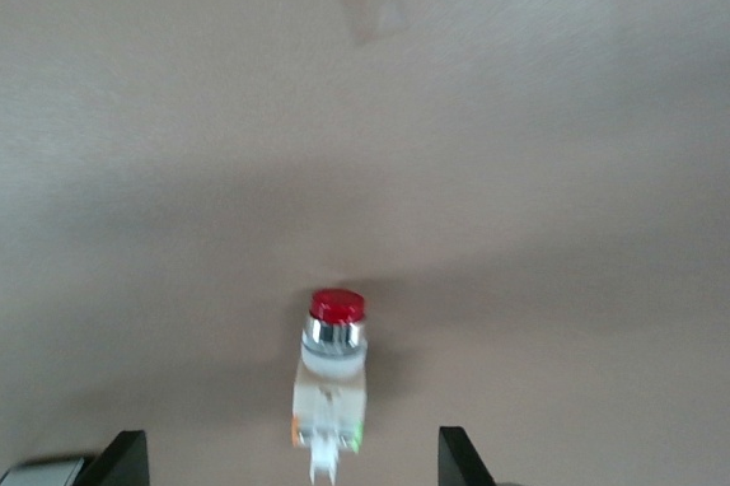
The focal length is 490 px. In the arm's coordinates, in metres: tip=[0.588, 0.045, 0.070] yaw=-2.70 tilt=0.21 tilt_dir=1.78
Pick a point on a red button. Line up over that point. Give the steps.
Red button: pixel (336, 305)
Going straight down, the gripper lands at: (309, 359)
Error right in the picture: about 0.012 m
Error up in the picture: about 0.022 m
Picture right, in the arm's axes = (cos(yaw), sin(yaw)) = (cos(-2.70), sin(-2.70)) = (-0.904, -0.427)
Picture up, in the arm's axes = (-sin(yaw), cos(yaw)) = (0.427, -0.904)
Move = error right * picture right + error up * picture up = 0.012 * (-0.904, -0.427) + 0.022 * (0.427, -0.904) = (-0.001, -0.025) m
New position = tip + move = (0.588, 0.045) + (-0.001, -0.025) = (0.587, 0.020) m
Length of the move = sqrt((-0.001)^2 + (-0.025)^2) = 0.025 m
Lined up before the move (within 0.02 m)? 0.025 >= 0.02, so no
